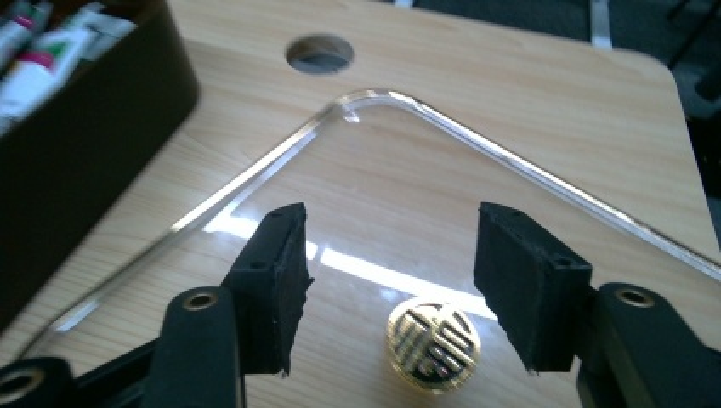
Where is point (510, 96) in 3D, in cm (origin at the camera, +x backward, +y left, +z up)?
(-25.2, -10.3, 7.4)

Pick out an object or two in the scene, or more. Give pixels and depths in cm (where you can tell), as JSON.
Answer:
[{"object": "clear tray", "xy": [476, 143]}, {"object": "gold coin", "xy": [434, 345], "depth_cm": 13.5}]

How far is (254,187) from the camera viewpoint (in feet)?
0.66

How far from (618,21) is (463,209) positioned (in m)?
1.81

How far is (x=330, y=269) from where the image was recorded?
0.581 feet

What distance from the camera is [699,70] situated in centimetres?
132.7

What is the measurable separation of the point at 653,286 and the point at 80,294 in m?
0.27

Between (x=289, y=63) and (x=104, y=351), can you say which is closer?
(x=104, y=351)

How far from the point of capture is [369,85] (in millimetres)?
252

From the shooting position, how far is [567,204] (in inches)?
8.03

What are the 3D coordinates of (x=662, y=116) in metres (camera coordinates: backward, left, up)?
(-0.248, -0.205, 0.059)

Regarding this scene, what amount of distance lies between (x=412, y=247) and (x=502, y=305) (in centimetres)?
9.8

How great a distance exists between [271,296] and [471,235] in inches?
5.59

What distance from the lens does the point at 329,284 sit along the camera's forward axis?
0.17m

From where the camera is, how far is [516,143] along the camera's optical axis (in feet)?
0.75

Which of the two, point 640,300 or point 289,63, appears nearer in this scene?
point 640,300

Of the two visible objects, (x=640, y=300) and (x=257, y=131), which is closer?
(x=640, y=300)

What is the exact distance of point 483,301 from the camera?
0.17m
